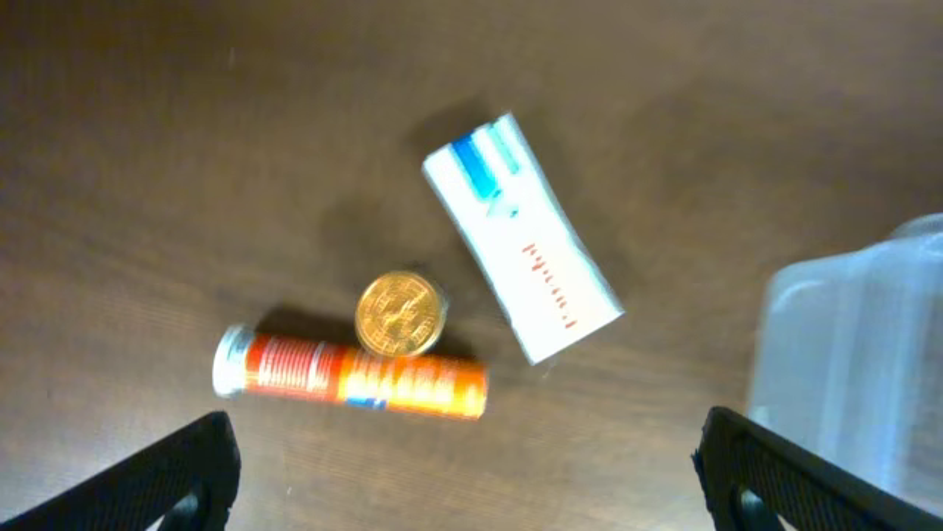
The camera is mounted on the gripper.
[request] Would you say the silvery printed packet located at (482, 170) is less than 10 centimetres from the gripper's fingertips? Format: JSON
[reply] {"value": false}
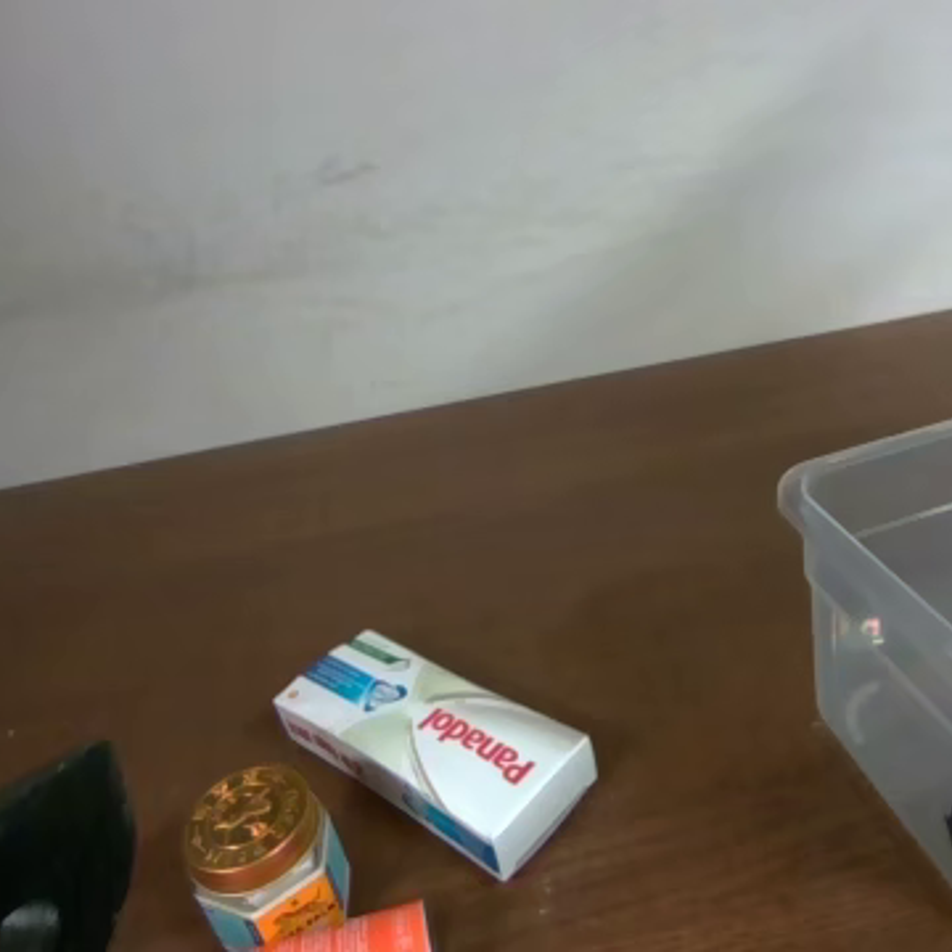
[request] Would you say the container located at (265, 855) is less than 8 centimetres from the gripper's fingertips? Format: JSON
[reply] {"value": false}
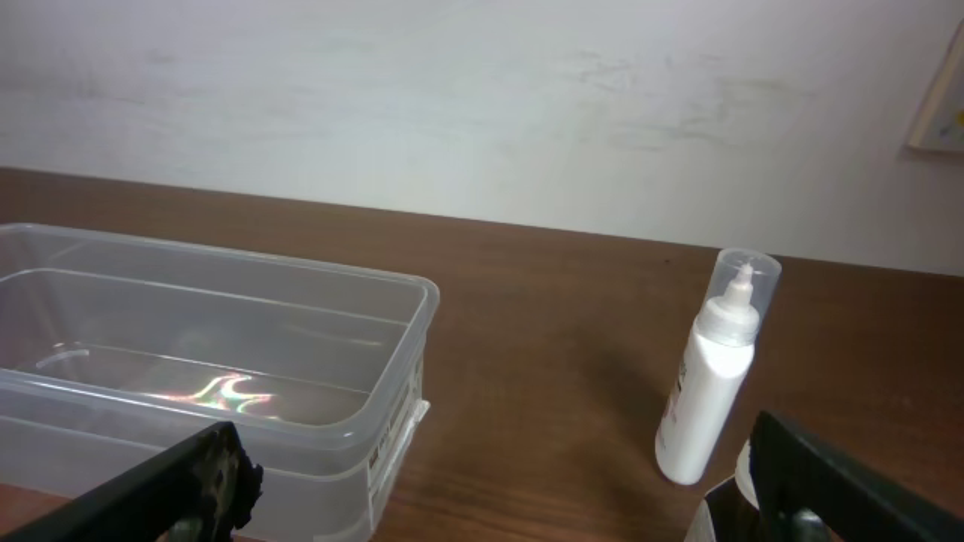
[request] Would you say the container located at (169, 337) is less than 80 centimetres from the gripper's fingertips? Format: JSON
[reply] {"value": true}
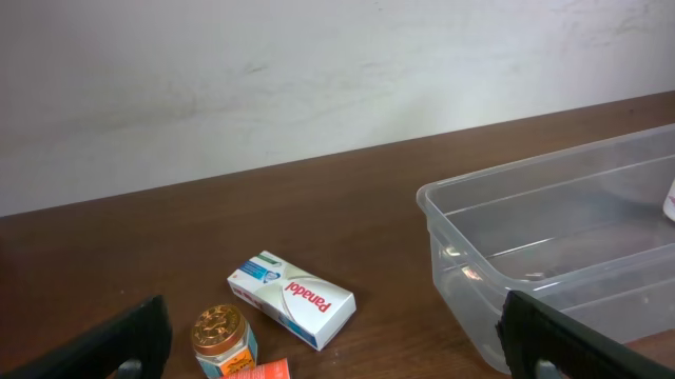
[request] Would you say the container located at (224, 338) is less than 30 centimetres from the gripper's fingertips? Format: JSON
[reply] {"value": true}
